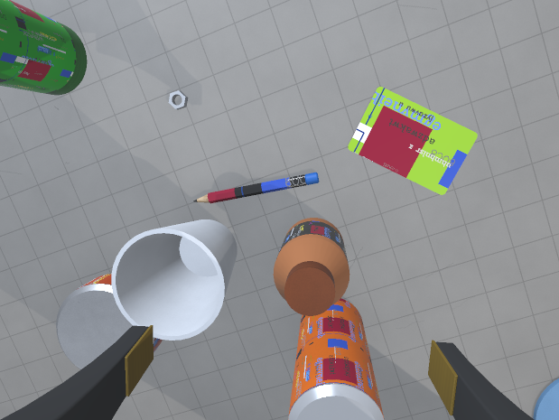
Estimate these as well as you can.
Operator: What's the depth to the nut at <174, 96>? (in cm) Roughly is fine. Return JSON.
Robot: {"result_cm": 32}
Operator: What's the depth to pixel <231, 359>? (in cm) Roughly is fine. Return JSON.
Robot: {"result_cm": 36}
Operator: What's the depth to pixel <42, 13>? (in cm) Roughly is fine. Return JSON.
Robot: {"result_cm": 33}
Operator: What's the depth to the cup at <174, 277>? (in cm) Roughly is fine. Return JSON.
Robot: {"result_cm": 33}
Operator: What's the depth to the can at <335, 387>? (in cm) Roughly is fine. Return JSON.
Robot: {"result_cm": 21}
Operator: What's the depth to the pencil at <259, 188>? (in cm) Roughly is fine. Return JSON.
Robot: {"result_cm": 33}
